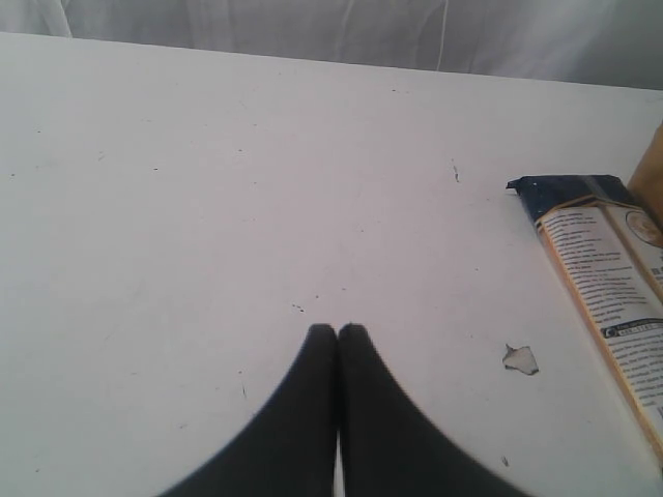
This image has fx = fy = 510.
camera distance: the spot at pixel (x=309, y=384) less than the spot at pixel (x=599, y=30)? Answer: yes
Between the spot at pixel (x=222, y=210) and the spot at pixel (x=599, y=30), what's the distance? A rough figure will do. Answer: 60 centimeters
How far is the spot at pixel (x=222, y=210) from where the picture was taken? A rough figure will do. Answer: 41 centimeters
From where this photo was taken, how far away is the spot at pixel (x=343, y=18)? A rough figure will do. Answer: 74 centimeters
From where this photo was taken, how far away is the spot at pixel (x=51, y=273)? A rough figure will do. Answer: 34 centimeters
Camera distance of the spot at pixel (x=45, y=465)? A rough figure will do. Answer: 24 centimeters
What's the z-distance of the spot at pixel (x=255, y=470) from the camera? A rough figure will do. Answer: 6 centimeters
